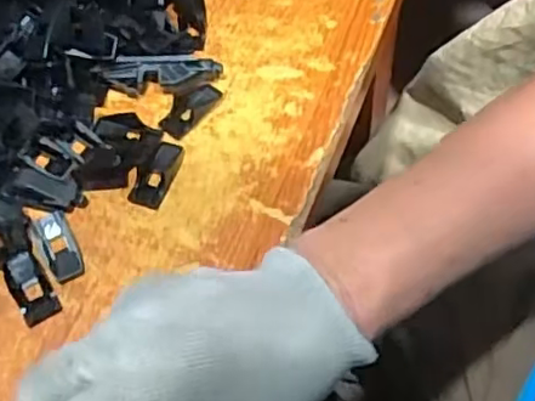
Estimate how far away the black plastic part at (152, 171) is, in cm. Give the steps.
Opposite edges: (171, 142), (139, 206)
Physical size ≈ 4.1 cm
Apparent size = √((171 − 139)² + (206 − 142)²) = 72 px
Focal length ≈ 710 px
Depth = focal length × physical size / apparent size = 710 × 4.1 / 72 = 40.4 cm
